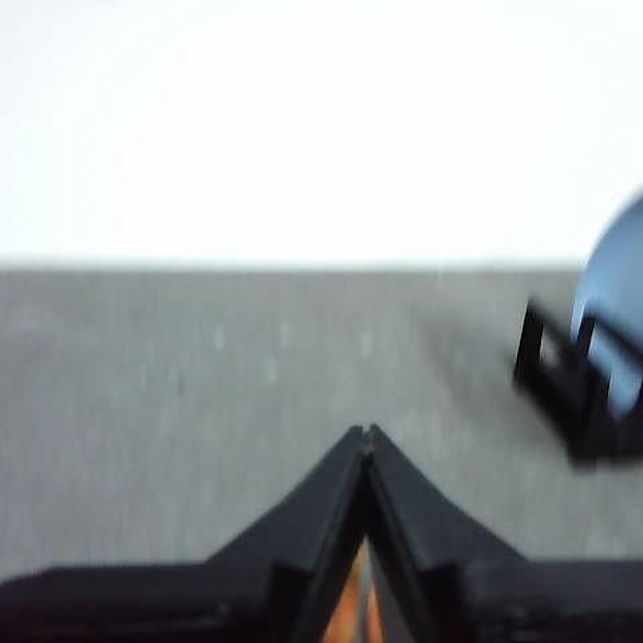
Estimate the distance from the fingertips to the rack located at (588, 389). Answer in cm. Answer in JSON.

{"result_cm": 34.7}

